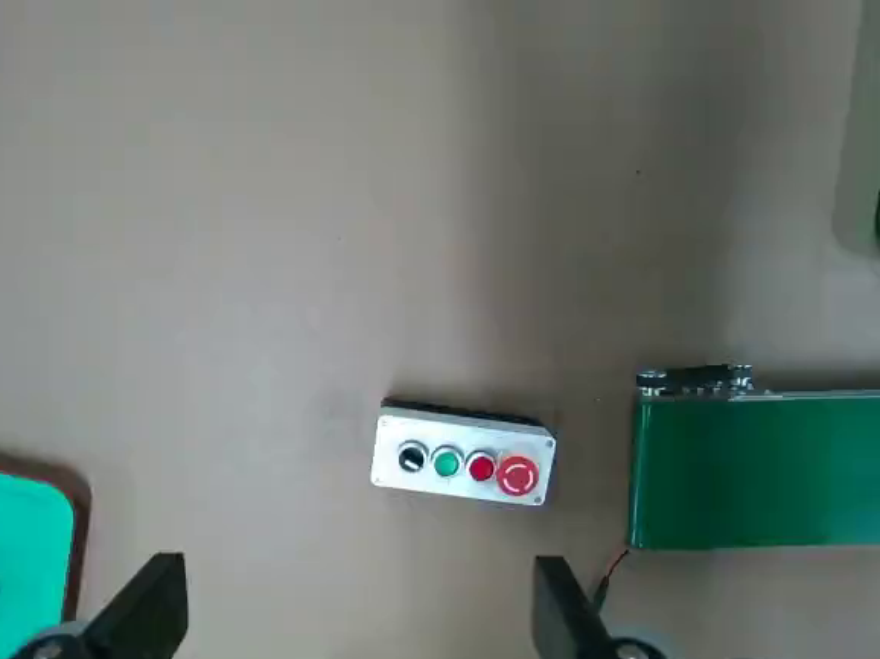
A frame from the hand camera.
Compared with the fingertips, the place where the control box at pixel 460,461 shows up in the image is higher.
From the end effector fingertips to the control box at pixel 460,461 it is 16.0 inches.
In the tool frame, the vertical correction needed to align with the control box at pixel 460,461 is 3.2 inches down.
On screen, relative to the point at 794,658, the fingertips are higher.
